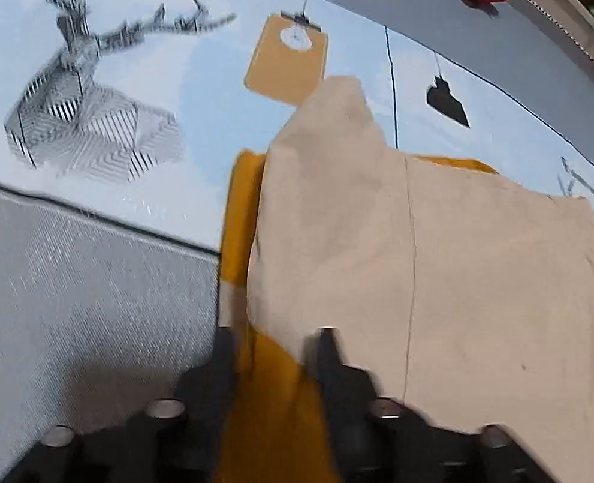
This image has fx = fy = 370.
How far from the camera would you say pixel (480,257) is (millimetres)? Return JSON. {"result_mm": 213}
How much extra depth does the light-blue printed runner at (98,74) have over pixel (11,324) (millimetres)? Return JSON. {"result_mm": 63}
